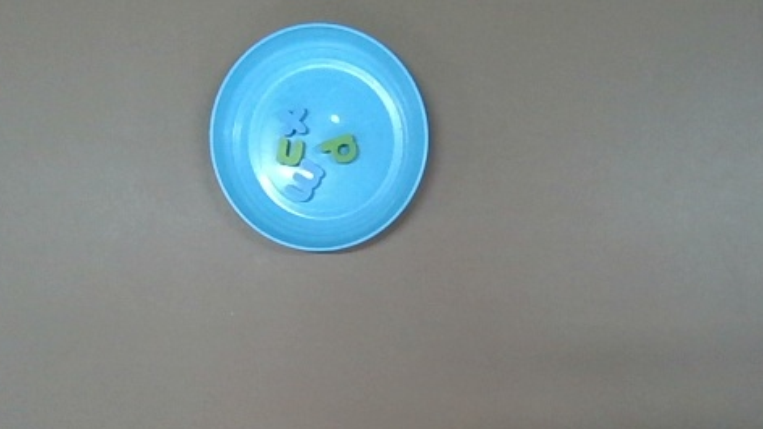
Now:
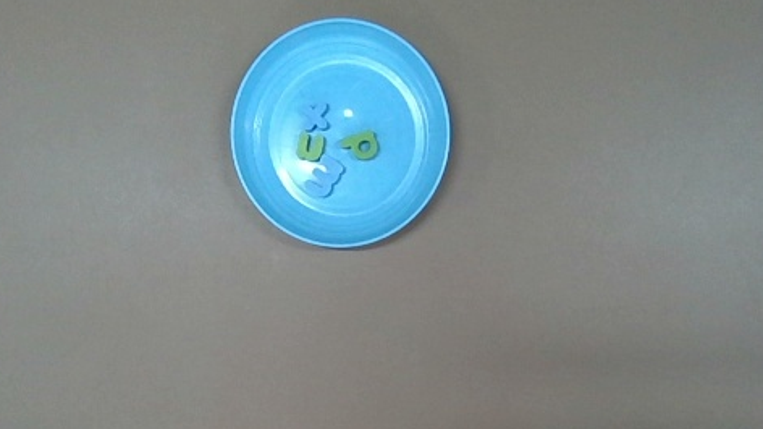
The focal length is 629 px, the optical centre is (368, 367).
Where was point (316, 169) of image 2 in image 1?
[296, 173]
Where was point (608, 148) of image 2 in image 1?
[588, 145]
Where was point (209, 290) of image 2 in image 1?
[193, 297]
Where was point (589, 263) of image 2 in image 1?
[572, 260]
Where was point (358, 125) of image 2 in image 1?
[336, 129]
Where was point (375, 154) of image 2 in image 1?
[355, 157]
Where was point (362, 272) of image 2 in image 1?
[345, 275]
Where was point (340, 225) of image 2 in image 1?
[321, 229]
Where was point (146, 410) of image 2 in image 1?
[134, 417]
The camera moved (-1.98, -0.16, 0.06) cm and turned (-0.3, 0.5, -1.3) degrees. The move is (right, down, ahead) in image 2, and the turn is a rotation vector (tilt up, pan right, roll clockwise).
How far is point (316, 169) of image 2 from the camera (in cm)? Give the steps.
In image 1: (296, 173)
Lens distortion: small
With the camera's turn undone = (296, 173) rotated by (0.3, -0.5, 1.3) degrees = (295, 168)
Parallax in x = 295 - 316 = -21 px
Pixels from centre = 295 - 368 = -73 px
Depth = (focal length * move right - pixels from centre * move ahead) / parallax = (629 * (-1.98) - (-73) * 0.06) / (-21) = (-1245.42 - (-4.38)) / (-21) = -1241.04 / (-21) = 59.1 cm
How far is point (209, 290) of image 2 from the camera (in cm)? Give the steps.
In image 1: (193, 297)
Lens distortion: small
With the camera's turn undone = (193, 297) rotated by (0.3, -0.5, 1.3) degrees = (189, 289)
Parallax in x = 189 - 209 = -20 px
Pixels from centre = 189 - 368 = -179 px
Depth = (focal length * move right - pixels from centre * move ahead) / parallax = (629 * (-1.98) - (-179) * 0.06) / (-20) = (-1245.42 - (-10.74)) / (-20) = -1234.68 / (-20) = 61.7 cm
